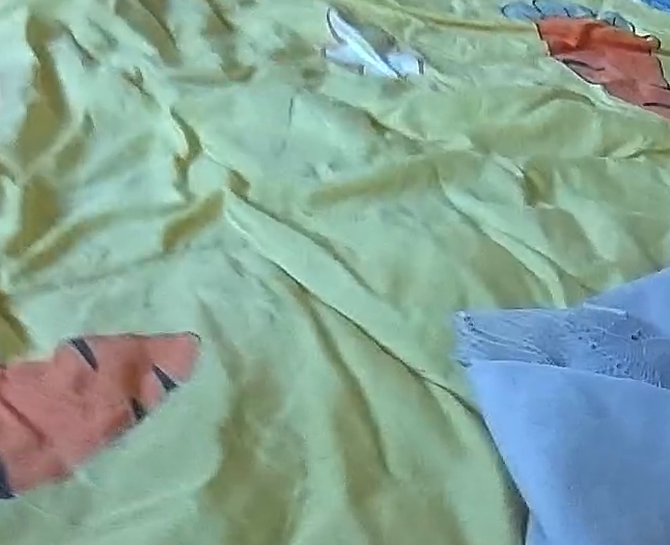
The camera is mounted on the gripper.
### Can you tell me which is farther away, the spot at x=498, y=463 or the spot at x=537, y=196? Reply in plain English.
The spot at x=537, y=196 is farther.

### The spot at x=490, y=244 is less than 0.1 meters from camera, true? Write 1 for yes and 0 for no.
0

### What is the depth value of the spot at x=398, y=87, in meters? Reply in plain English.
I'd estimate 0.363 meters.

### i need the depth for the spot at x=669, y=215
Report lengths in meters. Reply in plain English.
Maybe 0.303 meters.

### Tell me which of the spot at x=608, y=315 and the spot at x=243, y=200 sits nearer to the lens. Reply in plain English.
That's the spot at x=608, y=315.

